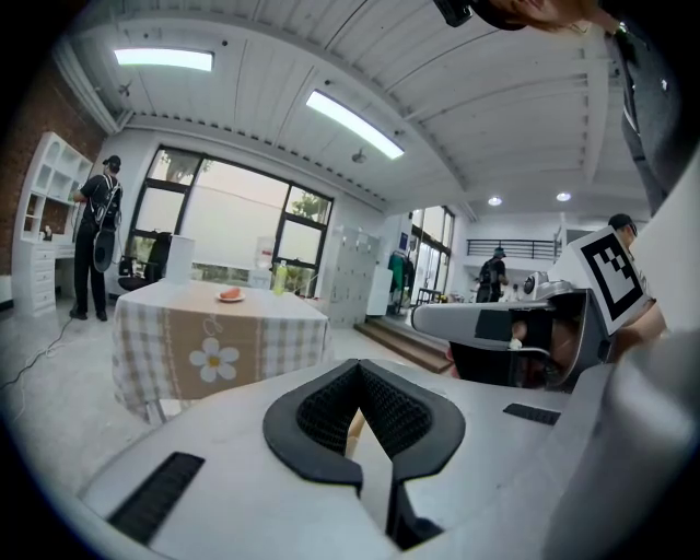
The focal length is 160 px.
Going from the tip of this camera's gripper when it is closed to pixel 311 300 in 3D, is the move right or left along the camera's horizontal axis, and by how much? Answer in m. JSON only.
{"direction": "left", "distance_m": 0.741}

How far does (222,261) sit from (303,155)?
2.299 m

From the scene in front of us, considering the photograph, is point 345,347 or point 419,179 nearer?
point 345,347

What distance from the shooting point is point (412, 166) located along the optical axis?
7.392 feet

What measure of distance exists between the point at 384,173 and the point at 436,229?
269.3 centimetres

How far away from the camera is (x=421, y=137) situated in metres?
1.457

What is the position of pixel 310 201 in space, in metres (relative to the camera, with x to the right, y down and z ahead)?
(-0.874, -1.576, 3.120)

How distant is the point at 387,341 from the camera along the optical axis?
2.465 m

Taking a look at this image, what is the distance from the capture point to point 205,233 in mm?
2133

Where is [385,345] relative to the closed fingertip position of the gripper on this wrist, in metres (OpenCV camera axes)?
(0.492, 0.966, 2.333)

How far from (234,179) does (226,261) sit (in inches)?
56.64

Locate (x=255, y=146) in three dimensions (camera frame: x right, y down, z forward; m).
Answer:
(-1.586, -2.170, 2.022)

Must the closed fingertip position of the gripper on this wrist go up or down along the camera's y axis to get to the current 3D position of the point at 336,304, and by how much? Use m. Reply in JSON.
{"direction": "down", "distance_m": 0.384}

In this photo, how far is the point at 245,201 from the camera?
2435 mm

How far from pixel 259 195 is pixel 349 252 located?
6.353 ft

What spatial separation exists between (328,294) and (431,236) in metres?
3.413

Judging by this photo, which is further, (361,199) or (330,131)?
(361,199)

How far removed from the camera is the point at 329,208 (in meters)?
3.377

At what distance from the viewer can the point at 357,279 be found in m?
3.028

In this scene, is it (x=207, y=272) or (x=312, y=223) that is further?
(x=312, y=223)

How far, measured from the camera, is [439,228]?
4491mm

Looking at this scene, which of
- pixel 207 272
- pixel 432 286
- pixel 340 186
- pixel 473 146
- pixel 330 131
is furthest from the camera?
pixel 432 286

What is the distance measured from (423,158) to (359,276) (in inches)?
86.74

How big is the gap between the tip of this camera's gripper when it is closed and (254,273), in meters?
2.500

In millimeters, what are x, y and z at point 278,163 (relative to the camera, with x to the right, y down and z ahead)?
(-1313, -2039, 2415)

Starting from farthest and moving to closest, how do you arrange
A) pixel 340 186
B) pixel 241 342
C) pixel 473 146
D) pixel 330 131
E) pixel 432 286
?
1. pixel 432 286
2. pixel 340 186
3. pixel 330 131
4. pixel 473 146
5. pixel 241 342

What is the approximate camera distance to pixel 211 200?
6.901 ft
